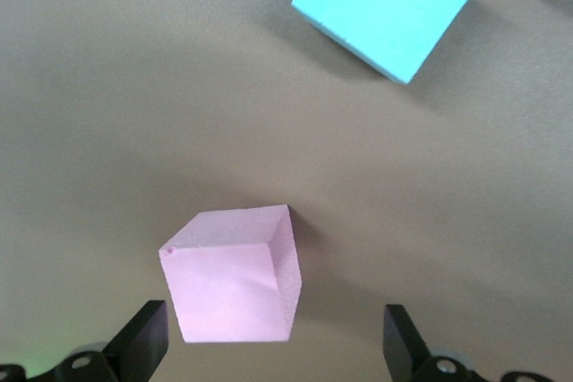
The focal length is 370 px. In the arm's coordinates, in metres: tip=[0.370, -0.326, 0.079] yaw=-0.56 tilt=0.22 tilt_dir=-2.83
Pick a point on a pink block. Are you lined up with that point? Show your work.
Pink block: at (236, 275)
Spot straight below the gripper: (302, 242)
Gap right in the image ≈ -0.028 m
Gap up in the image ≈ 0.005 m (measured parallel to the ground, though from here the point appears below the landing spot)
Image right, in the arm's axes = (cos(yaw), sin(yaw)) = (cos(-0.56), sin(-0.56)) = (0.847, -0.531)
Image up, in the arm's axes = (-sin(yaw), cos(yaw)) = (0.531, 0.847)
Move = gap right × image right + gap up × image up = -0.028 × (0.847, -0.531) + 0.005 × (0.531, 0.847) = (-0.021, 0.019) m
Goal = tip + move = (0.370, -0.326) + (-0.021, 0.019) = (0.349, -0.307) m
Length of the move = √((-0.021)² + 0.019²) = 0.028 m
Lined up (within 0.02 m)? 0.028 ≥ 0.02, so no
